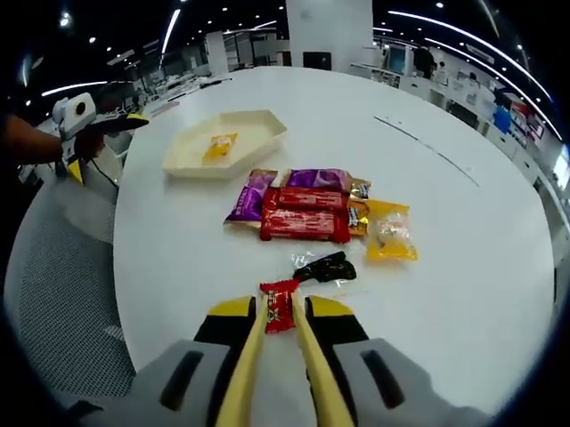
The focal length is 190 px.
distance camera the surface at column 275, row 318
Roughly 118 mm.

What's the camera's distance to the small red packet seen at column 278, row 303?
125 mm from the camera.

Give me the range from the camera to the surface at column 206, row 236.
The camera is 190 mm from the surface at column 206, row 236.

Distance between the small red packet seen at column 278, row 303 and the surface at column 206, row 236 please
~110 mm

